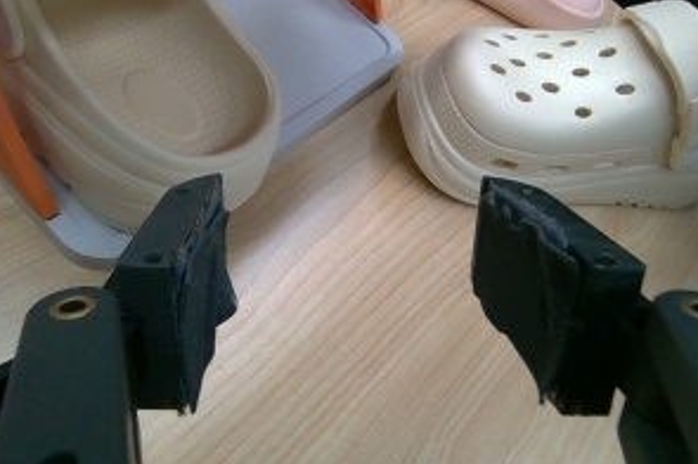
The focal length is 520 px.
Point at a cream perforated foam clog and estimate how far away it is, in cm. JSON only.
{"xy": [590, 114], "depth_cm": 26.5}
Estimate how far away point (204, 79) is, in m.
0.220
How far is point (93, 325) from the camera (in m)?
0.065
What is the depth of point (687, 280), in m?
0.326
